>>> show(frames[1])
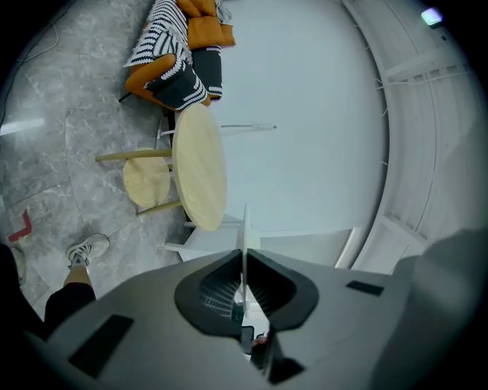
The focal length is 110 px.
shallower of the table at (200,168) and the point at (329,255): the table at (200,168)
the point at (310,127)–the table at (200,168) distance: 109.3 cm
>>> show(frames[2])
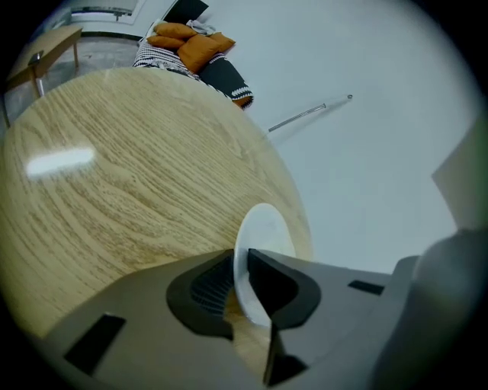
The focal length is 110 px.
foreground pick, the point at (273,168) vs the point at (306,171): the point at (273,168)
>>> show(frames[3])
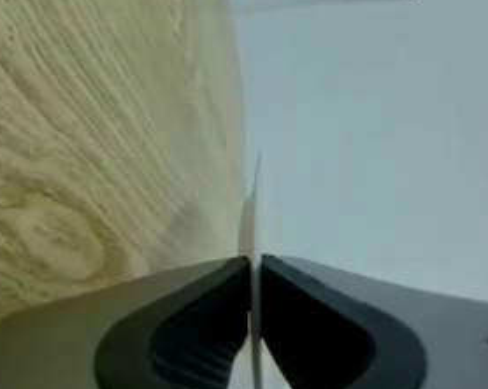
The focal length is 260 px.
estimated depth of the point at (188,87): 20.9 cm
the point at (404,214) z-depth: 78.5 cm
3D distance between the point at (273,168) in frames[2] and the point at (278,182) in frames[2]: 3.5 cm
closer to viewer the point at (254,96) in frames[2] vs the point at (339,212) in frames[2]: the point at (339,212) in frames[2]
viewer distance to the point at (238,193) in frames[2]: 14.2 cm
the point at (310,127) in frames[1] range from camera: 91.5 cm
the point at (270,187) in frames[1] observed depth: 114.2 cm
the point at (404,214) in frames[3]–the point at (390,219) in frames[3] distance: 4.8 cm
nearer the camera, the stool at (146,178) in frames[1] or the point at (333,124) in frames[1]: the stool at (146,178) in frames[1]
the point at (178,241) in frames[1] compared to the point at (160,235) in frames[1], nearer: the point at (160,235) in frames[1]
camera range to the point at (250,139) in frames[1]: 100.7 cm
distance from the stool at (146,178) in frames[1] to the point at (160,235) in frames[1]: 62.8 cm
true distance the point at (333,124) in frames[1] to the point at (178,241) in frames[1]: 206.7 cm
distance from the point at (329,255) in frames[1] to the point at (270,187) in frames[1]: 163.1 cm
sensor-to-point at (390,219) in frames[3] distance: 80.3 cm
